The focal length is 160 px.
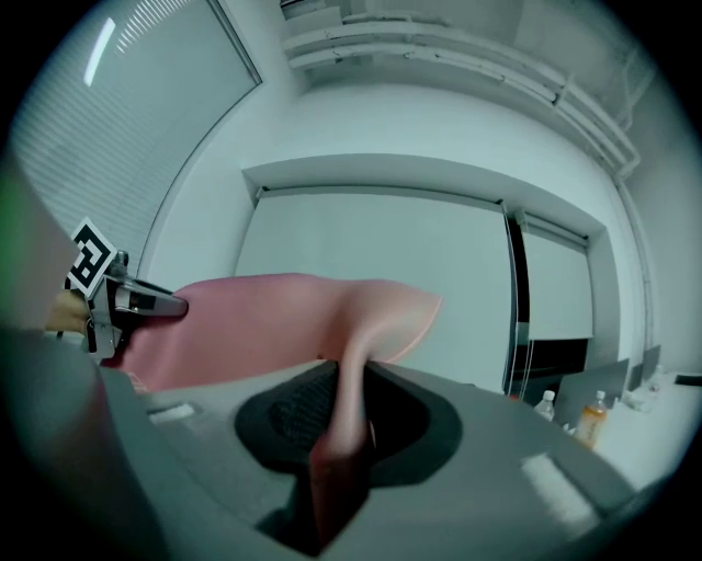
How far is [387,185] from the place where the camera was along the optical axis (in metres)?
0.710

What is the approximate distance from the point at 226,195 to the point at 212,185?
0.093 meters

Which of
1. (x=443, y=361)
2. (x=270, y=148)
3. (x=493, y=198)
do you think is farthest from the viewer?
(x=270, y=148)

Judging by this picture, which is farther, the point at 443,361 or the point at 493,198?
the point at 493,198

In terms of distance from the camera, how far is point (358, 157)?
598mm

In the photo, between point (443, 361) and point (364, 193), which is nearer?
point (443, 361)

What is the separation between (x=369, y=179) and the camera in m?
0.702

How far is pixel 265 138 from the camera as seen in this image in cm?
74.6

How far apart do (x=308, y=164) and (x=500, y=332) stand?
1.083 metres

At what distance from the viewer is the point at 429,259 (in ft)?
1.978

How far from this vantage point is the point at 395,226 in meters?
0.653

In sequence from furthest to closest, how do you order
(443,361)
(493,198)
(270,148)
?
(270,148) > (493,198) > (443,361)

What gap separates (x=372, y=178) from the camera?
2.272ft

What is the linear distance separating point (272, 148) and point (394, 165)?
0.643m

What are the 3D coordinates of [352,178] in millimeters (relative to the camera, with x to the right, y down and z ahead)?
(7, -471, 709)

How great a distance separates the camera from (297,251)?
0.696m

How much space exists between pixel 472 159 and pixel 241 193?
1116 millimetres

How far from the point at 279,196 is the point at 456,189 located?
884mm

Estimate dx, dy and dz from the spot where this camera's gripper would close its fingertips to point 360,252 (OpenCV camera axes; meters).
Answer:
(0.043, -0.155, 0.544)

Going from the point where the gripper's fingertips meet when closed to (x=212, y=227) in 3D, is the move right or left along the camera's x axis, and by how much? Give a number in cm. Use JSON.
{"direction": "left", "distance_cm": 63.1}

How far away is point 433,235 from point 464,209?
0.212 m

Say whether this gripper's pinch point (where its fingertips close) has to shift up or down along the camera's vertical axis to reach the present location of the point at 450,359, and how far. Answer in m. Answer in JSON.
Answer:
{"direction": "down", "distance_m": 0.244}

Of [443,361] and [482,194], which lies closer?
[443,361]

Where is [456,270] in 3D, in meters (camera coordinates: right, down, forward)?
(0.409, -0.031, 0.577)

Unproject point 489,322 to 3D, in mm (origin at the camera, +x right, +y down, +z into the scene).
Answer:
(531, 171, 515)

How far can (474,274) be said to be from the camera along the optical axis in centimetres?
56.3

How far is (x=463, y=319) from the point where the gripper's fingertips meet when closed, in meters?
0.610
